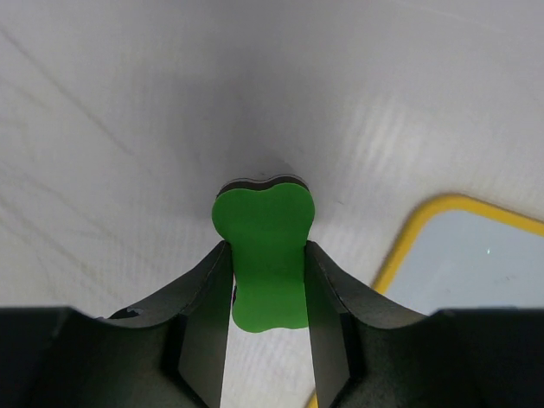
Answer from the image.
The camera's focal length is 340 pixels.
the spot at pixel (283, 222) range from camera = 13.5 centimetres
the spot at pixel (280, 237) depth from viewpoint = 13.8 centimetres
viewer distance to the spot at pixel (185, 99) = 14.9 centimetres
